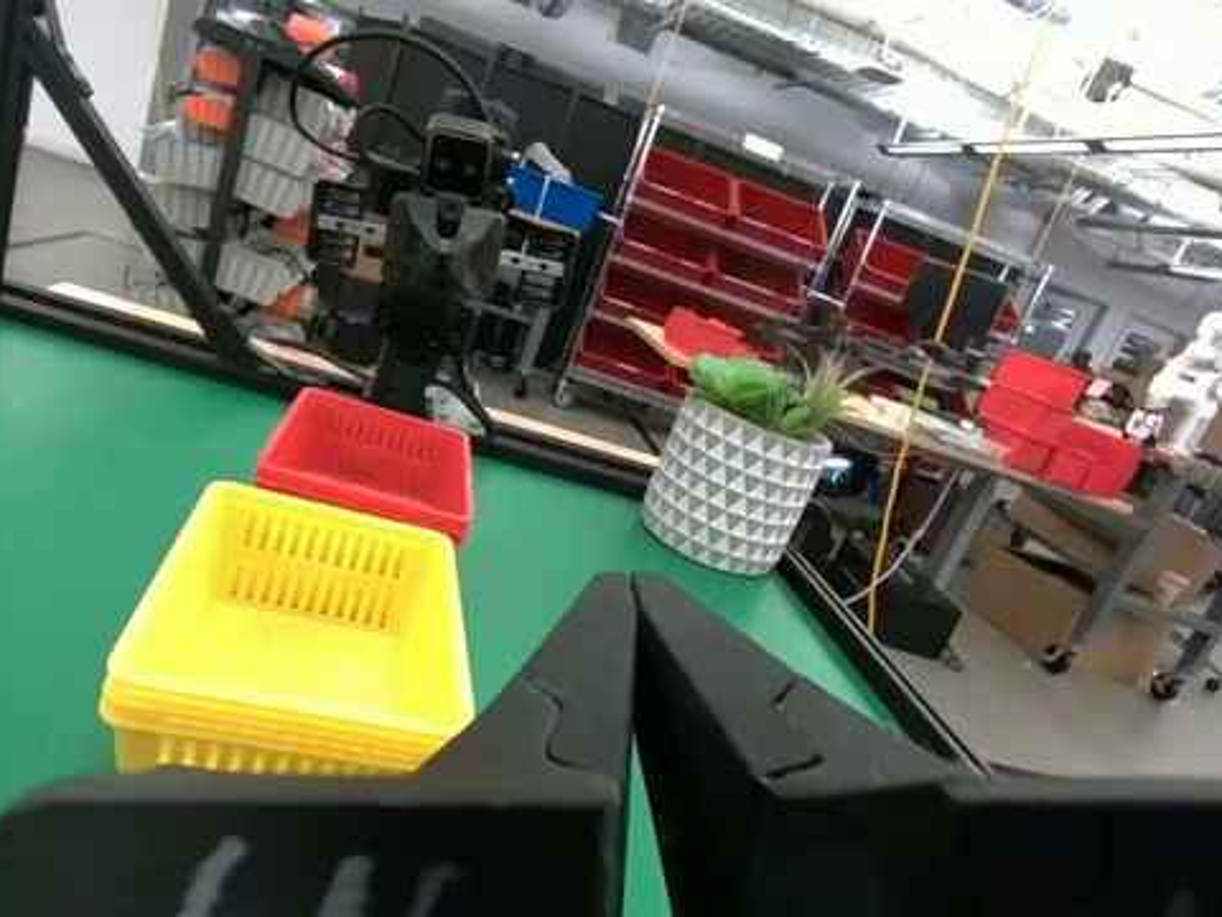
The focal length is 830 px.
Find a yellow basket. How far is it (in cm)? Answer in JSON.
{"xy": [291, 658], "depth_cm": 35.4}
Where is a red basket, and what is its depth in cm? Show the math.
Pixel: (686, 187)
Edge pixels: (645, 171), (733, 203)
Size in pixels = sqrt((733 - 645)^2 + (203 - 171)^2) = 94 px
Real size: about 44.4 cm
Depth = focal length * real size / size in pixels = 830 * 44.4 / 94 = 392.0 cm
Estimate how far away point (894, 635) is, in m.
2.786
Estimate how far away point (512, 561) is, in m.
0.555
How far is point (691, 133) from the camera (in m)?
4.032
